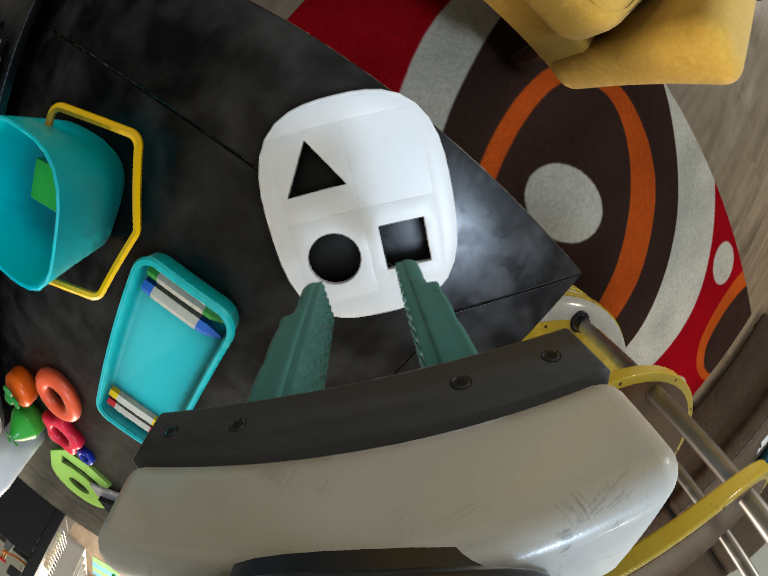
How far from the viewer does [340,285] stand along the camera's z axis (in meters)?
0.264

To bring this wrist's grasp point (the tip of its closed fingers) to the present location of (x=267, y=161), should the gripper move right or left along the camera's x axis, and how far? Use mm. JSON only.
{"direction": "left", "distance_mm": 73}

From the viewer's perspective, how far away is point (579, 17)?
246mm

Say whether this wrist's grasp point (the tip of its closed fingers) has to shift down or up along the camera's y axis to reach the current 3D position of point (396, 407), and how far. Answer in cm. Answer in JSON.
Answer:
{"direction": "down", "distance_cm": 2.2}

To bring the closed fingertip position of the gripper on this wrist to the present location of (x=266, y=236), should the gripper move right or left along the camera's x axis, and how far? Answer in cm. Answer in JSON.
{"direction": "left", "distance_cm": 8.8}

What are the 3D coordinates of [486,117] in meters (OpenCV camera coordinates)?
(0.219, -0.364, 0.647)

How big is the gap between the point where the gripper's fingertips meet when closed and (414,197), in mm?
95

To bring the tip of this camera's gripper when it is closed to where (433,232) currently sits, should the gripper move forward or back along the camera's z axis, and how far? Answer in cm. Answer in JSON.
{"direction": "forward", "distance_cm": 6.8}

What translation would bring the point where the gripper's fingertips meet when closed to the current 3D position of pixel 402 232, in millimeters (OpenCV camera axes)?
(26, -48, 95)

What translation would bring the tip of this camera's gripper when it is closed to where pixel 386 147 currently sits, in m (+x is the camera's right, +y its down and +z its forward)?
(0.013, -0.101, 0.042)

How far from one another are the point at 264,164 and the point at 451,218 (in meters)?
0.144

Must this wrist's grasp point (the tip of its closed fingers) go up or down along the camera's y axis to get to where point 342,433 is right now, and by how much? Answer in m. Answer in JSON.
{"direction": "down", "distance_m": 0.026}

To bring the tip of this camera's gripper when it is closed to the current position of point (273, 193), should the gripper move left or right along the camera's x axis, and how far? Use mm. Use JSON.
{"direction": "left", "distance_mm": 70}

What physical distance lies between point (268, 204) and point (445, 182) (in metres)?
0.131

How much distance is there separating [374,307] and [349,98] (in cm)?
16.0

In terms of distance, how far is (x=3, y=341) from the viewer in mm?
290

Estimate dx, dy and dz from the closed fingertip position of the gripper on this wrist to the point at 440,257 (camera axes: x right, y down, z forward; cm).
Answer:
(5.5, -2.6, 7.6)

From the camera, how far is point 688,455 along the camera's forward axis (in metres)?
0.991

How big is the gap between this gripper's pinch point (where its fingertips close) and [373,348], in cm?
14.6

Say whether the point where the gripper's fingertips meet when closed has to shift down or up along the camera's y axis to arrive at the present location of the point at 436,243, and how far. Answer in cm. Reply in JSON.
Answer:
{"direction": "up", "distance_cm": 3.6}
